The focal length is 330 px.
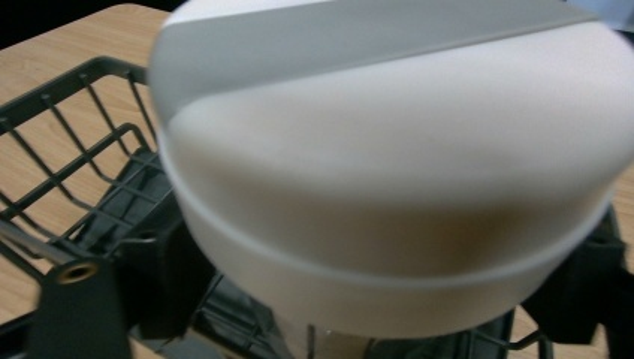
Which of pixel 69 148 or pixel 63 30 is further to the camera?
pixel 63 30

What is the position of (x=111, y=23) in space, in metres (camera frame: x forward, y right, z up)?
(0.443, -0.281, 0.214)

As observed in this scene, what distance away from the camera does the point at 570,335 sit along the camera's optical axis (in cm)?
6.8

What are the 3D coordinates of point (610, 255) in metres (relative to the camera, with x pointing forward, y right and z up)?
(0.062, 0.056, -0.015)

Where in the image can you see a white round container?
(389, 180)

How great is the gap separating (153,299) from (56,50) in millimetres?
462

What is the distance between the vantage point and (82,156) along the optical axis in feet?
0.583

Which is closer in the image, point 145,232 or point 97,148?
point 145,232

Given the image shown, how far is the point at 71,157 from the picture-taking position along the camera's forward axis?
10.28 inches

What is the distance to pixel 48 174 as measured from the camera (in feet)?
0.524

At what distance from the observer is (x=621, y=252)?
6.2 centimetres

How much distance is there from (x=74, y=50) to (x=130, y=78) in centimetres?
31.4

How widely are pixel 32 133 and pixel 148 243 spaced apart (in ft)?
1.019

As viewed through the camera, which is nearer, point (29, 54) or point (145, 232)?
point (145, 232)

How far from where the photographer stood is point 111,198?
19.5 centimetres

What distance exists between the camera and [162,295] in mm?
67

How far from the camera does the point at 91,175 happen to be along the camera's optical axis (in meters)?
0.247
